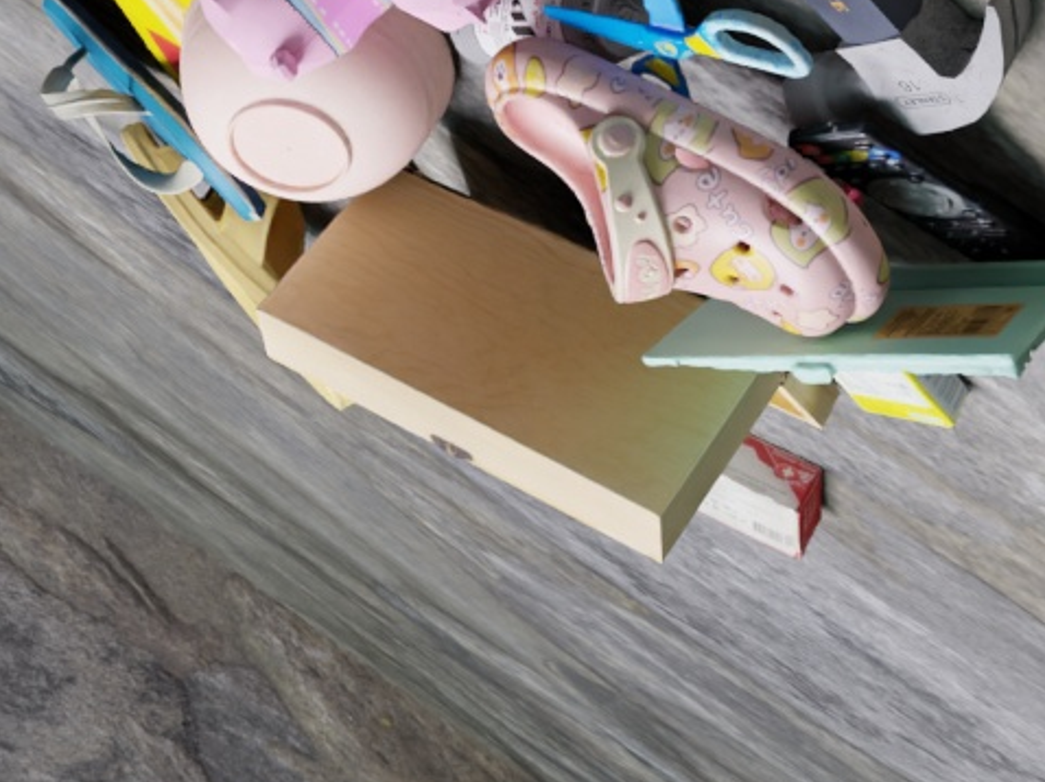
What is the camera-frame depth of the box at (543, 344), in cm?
109.7
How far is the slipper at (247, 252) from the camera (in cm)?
140.7
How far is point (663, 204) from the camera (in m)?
0.820
